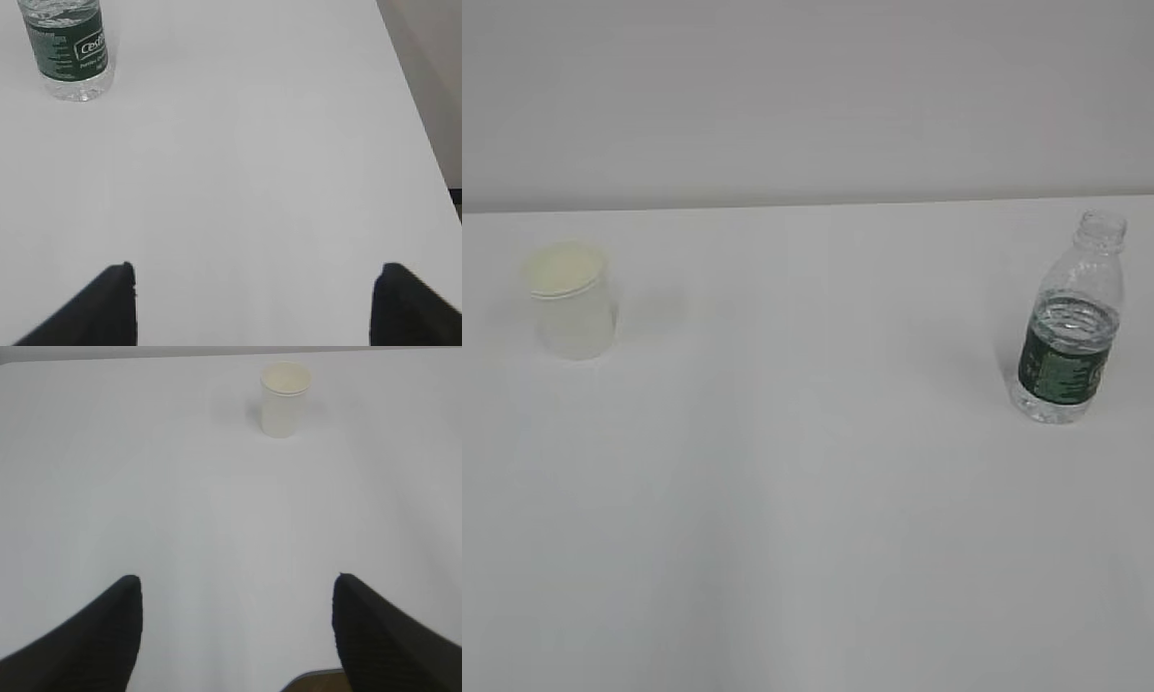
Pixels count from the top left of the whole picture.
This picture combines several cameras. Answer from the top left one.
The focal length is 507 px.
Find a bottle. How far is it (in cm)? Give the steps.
Position in the image: (62, 27)
Opposite edges: (26, 30), (102, 9)
Size in the image = √((102 − 26)² + (30 − 9)²) = 79 px
True size ≈ 6.0 cm
Depth = focal length × true size / size in the image = 507 × 6.0 / 79 = 38.5 cm
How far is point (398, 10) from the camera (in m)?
0.843
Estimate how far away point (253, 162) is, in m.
0.430
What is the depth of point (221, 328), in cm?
34.2
